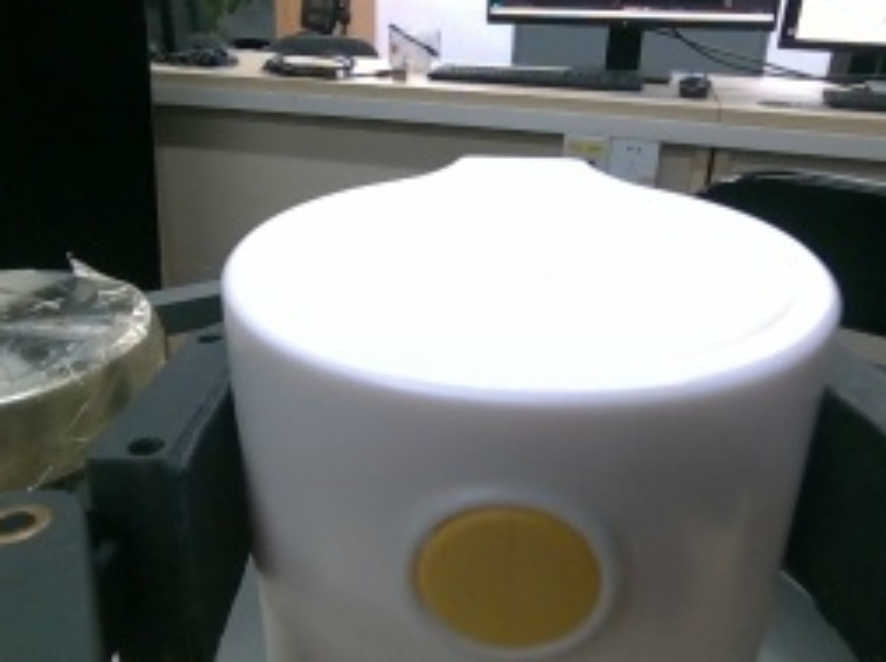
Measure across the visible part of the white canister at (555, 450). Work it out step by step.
Physical span ≈ 5.3 cm
Edges: (246, 450), (803, 450)
Apparent span = 803 − 246 = 557 px
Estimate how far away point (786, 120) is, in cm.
130.7
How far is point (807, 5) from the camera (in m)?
1.484
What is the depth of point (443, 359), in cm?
6.1
